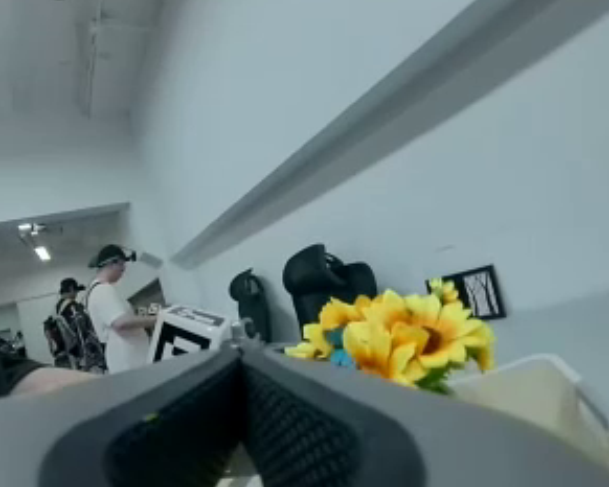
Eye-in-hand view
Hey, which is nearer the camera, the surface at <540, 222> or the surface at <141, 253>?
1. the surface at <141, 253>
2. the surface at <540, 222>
2.
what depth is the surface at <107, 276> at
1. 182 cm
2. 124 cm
1.
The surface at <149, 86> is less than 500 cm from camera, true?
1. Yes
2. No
1.
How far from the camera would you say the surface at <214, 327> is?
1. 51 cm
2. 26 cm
2.
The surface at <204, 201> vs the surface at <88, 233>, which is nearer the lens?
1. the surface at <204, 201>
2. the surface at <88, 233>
1.
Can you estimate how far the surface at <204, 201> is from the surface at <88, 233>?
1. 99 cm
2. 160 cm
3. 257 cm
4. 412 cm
4.
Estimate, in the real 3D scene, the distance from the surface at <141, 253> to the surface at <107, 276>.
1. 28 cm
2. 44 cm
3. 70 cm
3.
